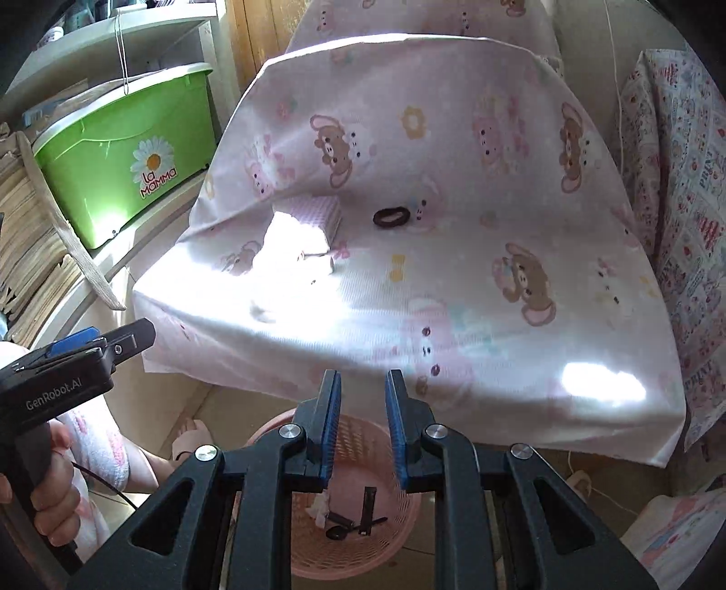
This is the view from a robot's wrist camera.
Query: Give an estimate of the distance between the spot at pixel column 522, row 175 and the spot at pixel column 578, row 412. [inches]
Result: About 9.2 inches, straight-line.
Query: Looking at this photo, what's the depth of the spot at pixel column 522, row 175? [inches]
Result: I'd say 9.3 inches.
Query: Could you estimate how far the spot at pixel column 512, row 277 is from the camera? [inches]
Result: Its depth is about 8.0 inches.
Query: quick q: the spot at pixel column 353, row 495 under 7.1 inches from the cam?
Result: no
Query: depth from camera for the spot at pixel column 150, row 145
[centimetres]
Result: 36.5 centimetres, roughly.
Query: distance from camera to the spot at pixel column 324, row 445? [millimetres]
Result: It's 74 millimetres away.
